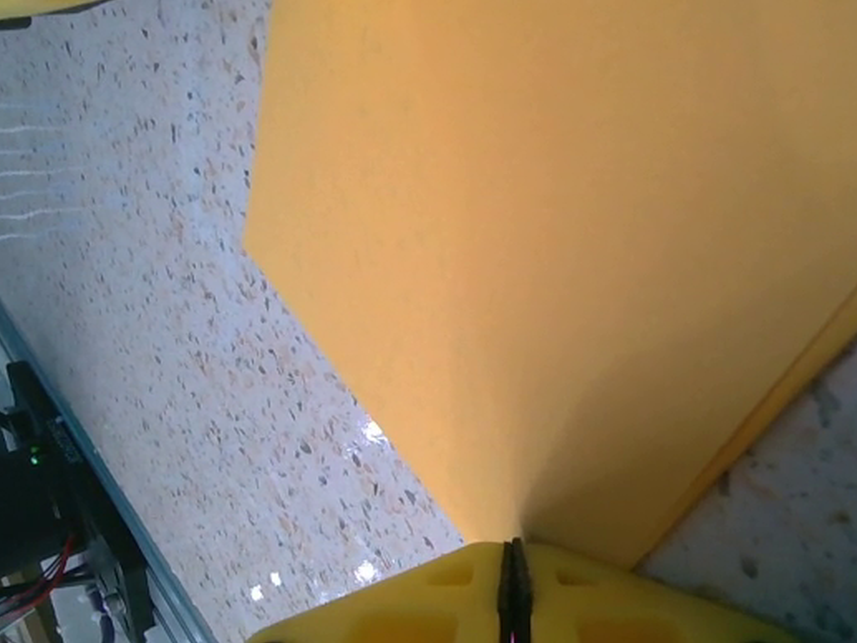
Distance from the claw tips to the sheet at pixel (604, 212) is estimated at 0.054 m.
